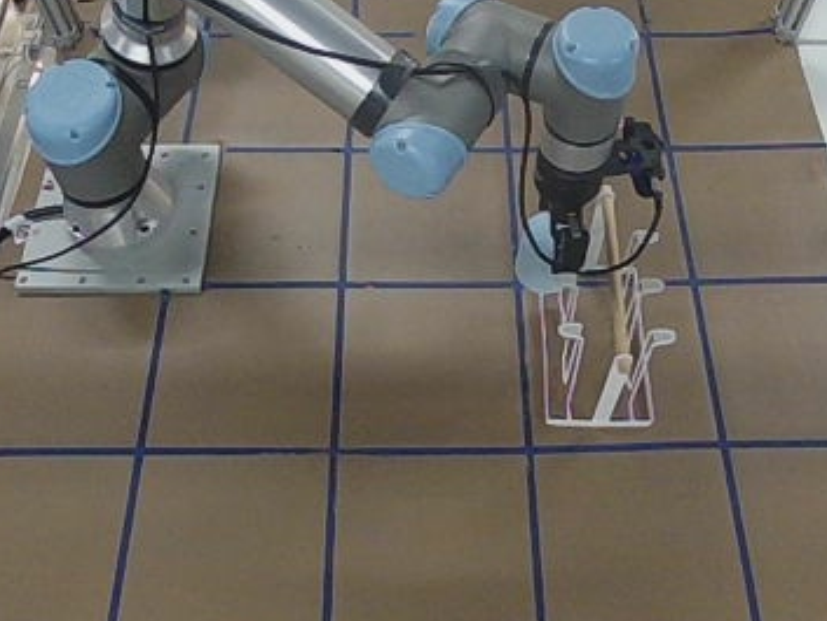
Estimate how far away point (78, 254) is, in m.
1.182
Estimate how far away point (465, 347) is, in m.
1.138
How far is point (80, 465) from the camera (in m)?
1.057
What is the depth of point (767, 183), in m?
1.262
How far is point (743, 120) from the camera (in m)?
1.326
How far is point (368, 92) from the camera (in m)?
0.728
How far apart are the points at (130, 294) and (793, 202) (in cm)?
94.5
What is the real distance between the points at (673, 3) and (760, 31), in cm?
15.1
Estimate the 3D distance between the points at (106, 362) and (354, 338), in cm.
32.4
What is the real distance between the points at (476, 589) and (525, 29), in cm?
60.2
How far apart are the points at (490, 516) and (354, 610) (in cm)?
19.0
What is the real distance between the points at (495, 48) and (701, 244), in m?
0.561
